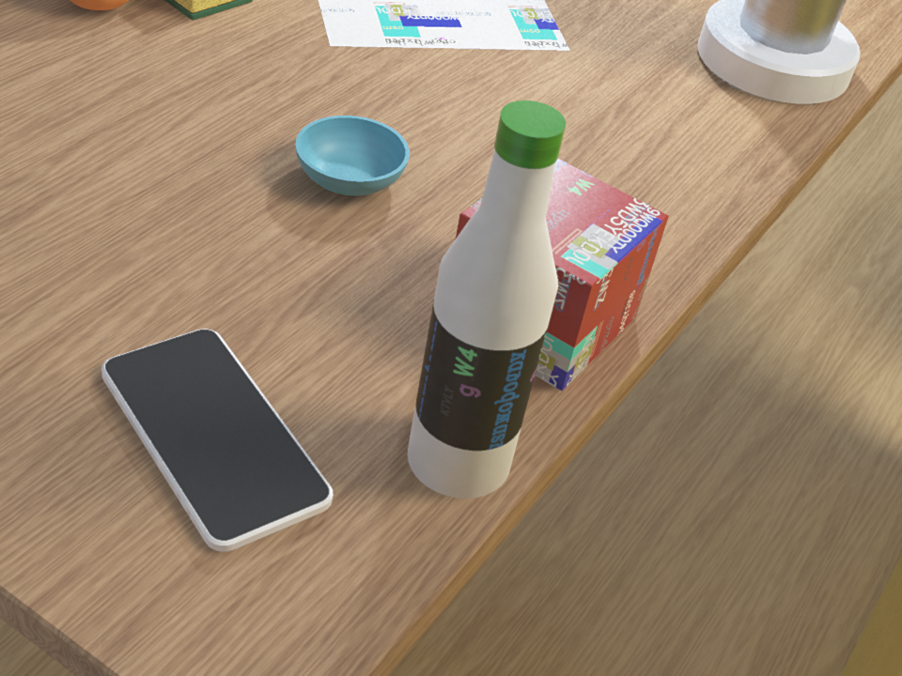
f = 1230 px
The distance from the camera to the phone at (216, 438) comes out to 68.3 centimetres.
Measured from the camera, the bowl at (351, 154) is 90.5 centimetres away.
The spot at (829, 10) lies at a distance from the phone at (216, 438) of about 65.5 centimetres.
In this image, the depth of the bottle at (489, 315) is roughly 59.5 centimetres.
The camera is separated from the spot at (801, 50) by 105.1 centimetres.
